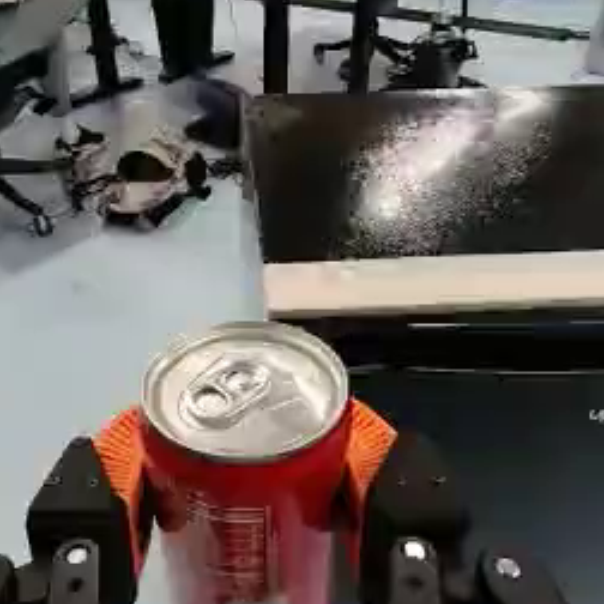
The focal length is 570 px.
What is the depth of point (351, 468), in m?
0.155
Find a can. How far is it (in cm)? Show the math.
Position in the image: (243, 401)
Edge pixels: (154, 497), (334, 497)
Span in pixels = 334 - 154 = 180 px
True span ≈ 4.6 cm
Distance = focal length × true span / span in pixels = 570 × 4.6 / 180 = 14.6 cm
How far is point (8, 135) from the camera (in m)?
2.552
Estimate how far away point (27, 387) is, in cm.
140.2
